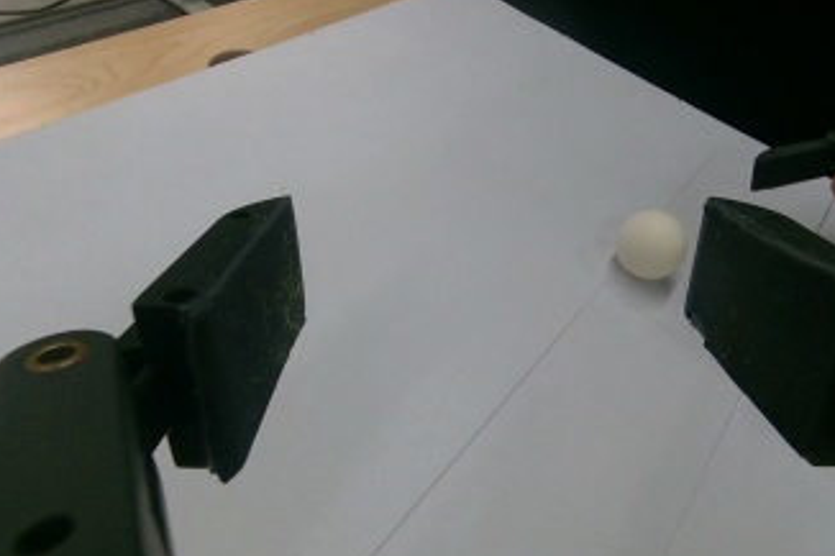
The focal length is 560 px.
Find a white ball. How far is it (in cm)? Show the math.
Position in the image: (651, 249)
Edge pixels: (653, 211), (653, 278)
Apparent span = 278 - 211 = 67 px
Actual span: about 3.8 cm
Depth = focal length * actual span / apparent span = 560 * 3.8 / 67 = 31.8 cm
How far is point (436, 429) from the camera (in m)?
0.246
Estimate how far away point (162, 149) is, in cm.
32.3
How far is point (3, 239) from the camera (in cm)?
26.4
